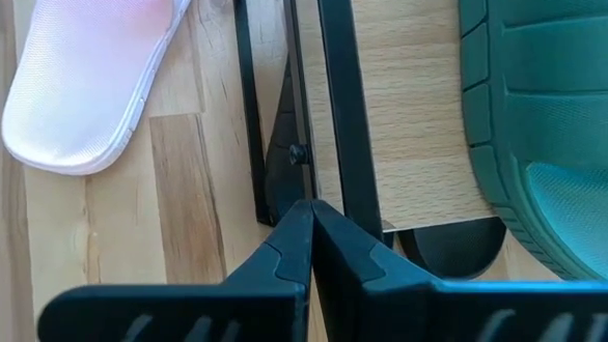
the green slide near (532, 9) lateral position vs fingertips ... right by 0.08 m
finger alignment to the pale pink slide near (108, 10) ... left by 0.14 m / up by 0.07 m
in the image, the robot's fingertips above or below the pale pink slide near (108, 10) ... below
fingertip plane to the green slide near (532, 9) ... 0.04 m
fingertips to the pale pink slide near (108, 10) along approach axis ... 0.17 m
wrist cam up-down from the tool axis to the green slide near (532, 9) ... up by 0.06 m
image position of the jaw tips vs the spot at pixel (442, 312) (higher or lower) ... higher
